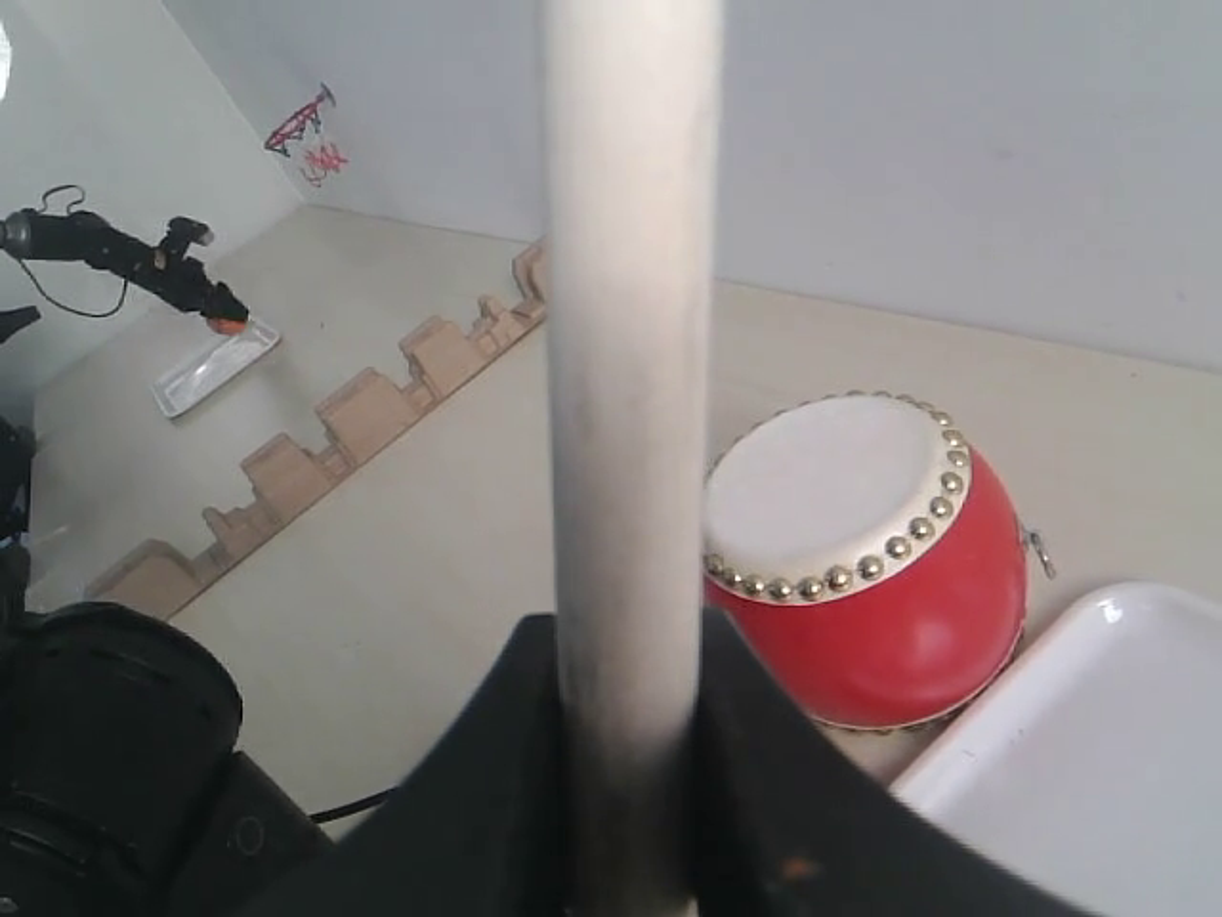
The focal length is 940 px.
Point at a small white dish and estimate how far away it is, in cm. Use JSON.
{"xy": [209, 363], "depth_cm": 134.1}
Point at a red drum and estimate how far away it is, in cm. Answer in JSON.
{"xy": [858, 553], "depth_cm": 35.5}
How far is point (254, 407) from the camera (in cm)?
112.8
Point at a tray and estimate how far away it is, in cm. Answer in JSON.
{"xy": [1089, 765], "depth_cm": 36.1}
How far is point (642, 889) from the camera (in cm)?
9.2
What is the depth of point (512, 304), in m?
0.984
